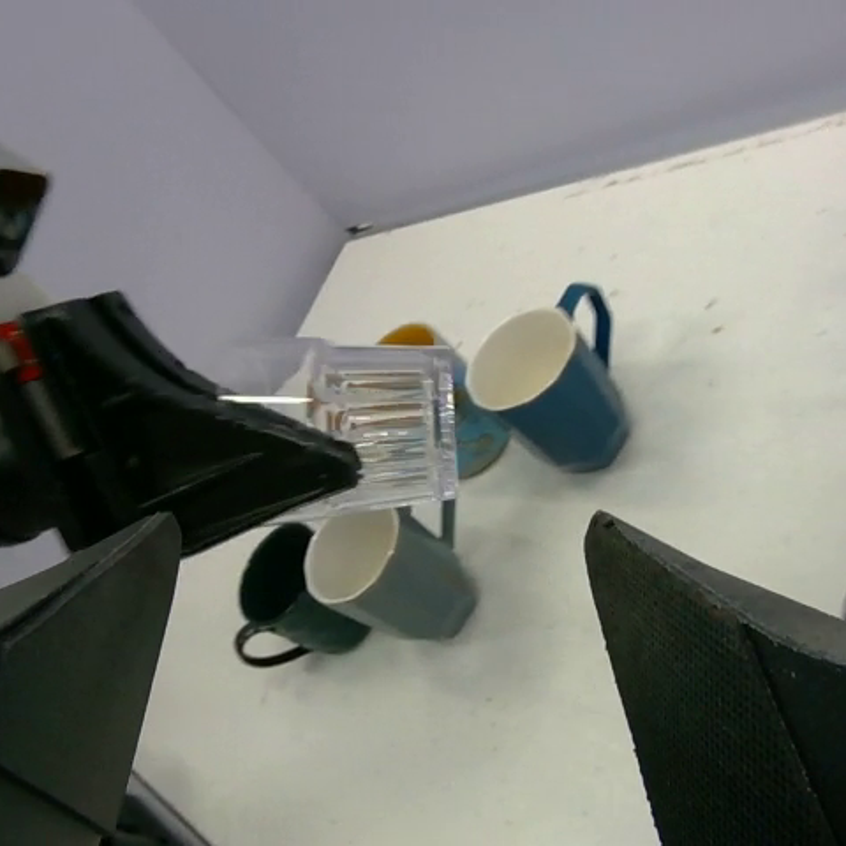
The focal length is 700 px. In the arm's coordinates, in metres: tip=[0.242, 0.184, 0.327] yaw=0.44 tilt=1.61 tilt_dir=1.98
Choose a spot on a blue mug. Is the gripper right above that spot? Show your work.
Blue mug: at (536, 374)
Going straight down, the gripper lands at: (797, 818)
Error right in the image ≈ -0.037 m
Error up in the image ≈ 0.246 m
Image right, in the arm's axes = (cos(yaw), sin(yaw)) = (cos(0.44), sin(0.44)) = (0.905, 0.426)
Image up, in the arm's axes = (-sin(yaw), cos(yaw)) = (-0.426, 0.905)
Move = error right × image right + error up × image up = -0.037 × (0.905, 0.426) + 0.246 × (-0.426, 0.905) = (-0.138, 0.207) m
Target = tip + move = (0.242, 0.184) + (-0.138, 0.207) = (0.104, 0.391) m
Length of the move = √((-0.138)² + 0.207²) = 0.249 m
Lined up (within 0.02 m)? 0.249 ≥ 0.02, so no
